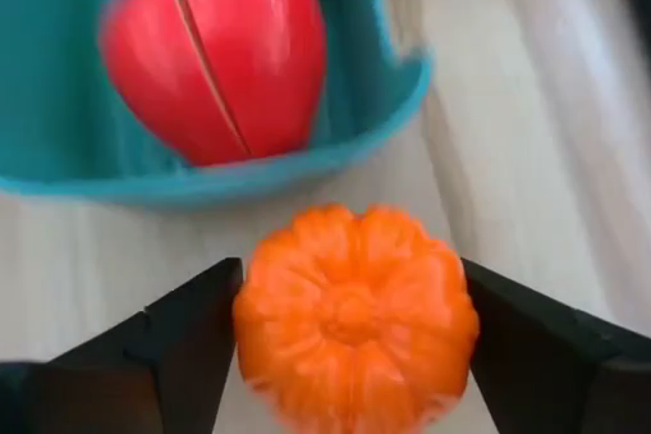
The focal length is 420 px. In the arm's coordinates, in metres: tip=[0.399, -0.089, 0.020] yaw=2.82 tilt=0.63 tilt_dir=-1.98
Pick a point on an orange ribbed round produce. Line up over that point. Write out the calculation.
Orange ribbed round produce: at (353, 313)
Spot straight below the gripper: (348, 280)
Gap right in the picture ≈ -0.003 m
Gap up in the picture ≈ -0.009 m
Picture right, in the arm's axes = (cos(yaw), sin(yaw)) = (cos(2.82), sin(2.82)) = (-0.949, 0.316)
Picture up, in the arm's axes = (-sin(yaw), cos(yaw)) = (-0.316, -0.949)
Move = gap right × picture right + gap up × picture up = -0.003 × (-0.949, 0.316) + (-0.009) × (-0.316, -0.949) = (0.006, 0.008) m
New position = tip + move = (0.399, -0.089) + (0.006, 0.008) = (0.405, -0.081) m
Length of the move = √(0.006² + 0.008²) = 0.010 m
Lined up already (within 0.02 m)? 0.010 < 0.02, so yes
